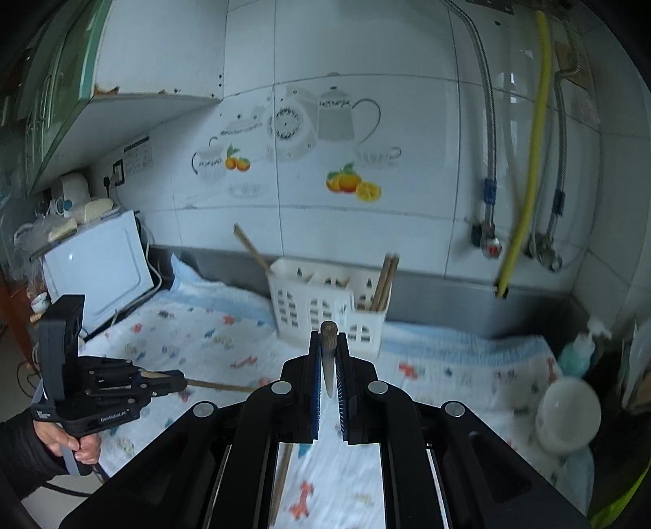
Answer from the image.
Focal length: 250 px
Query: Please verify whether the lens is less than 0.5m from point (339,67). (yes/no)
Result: Yes
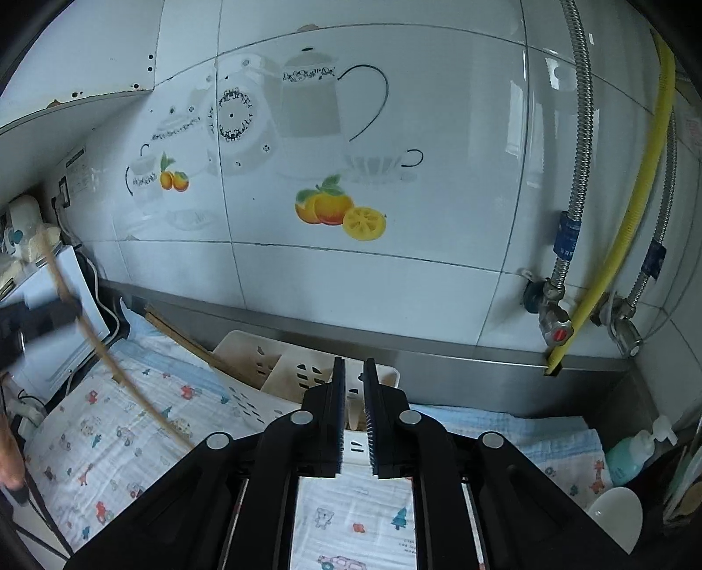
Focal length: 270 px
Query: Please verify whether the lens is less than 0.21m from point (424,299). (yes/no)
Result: No
